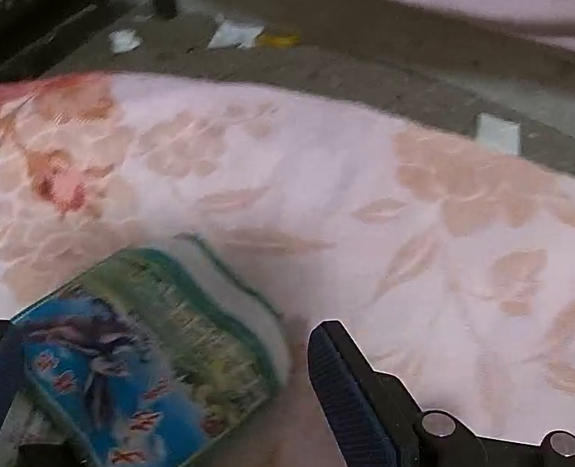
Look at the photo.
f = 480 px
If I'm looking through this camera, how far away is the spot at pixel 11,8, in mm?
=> 975 millimeters.
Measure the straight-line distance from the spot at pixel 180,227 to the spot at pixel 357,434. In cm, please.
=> 9.3 centimeters.
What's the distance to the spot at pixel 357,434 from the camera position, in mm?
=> 91 millimeters.
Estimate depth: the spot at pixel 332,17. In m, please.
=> 0.991 meters.
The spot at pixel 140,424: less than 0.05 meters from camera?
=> No.
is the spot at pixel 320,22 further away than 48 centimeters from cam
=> Yes.
